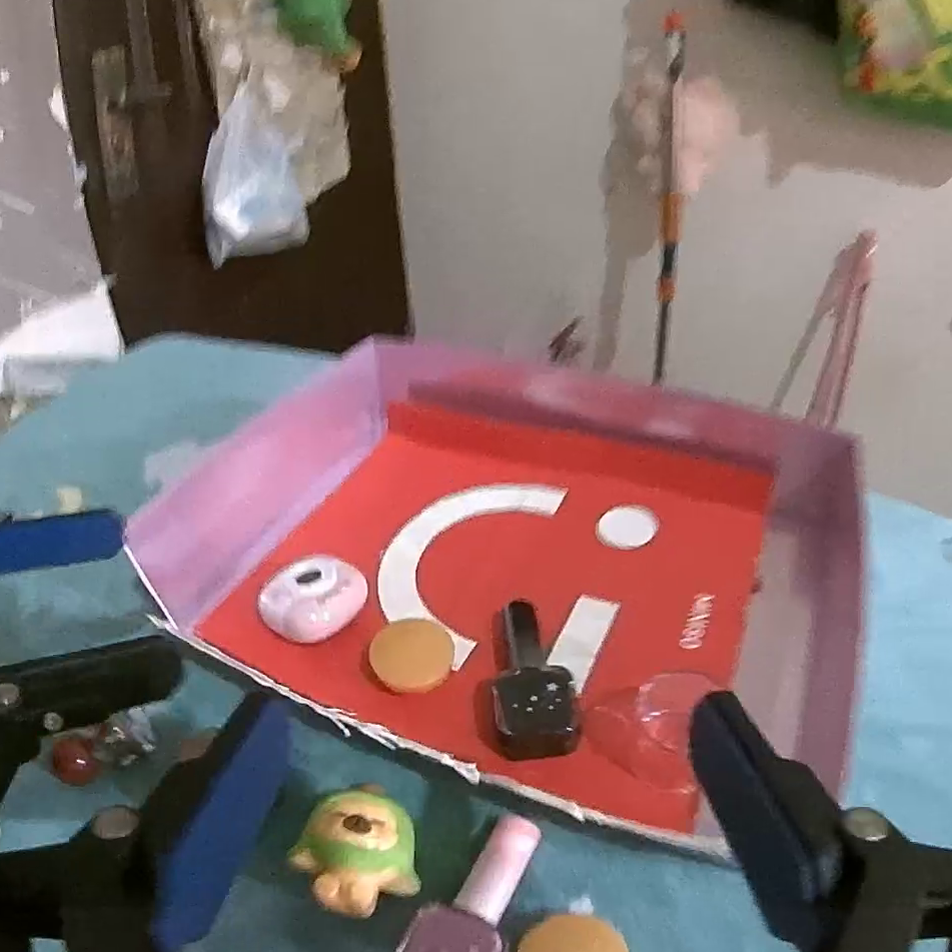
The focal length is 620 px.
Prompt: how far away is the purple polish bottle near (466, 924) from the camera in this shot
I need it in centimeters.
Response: 17.5 centimeters

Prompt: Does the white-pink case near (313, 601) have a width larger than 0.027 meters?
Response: yes

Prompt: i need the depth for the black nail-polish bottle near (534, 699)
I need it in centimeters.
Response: 24.1 centimeters

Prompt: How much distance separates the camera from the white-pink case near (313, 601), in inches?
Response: 10.9 inches

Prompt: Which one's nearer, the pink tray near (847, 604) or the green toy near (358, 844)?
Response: the green toy

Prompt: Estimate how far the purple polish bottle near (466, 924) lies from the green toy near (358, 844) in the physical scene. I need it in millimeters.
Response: 46 millimeters

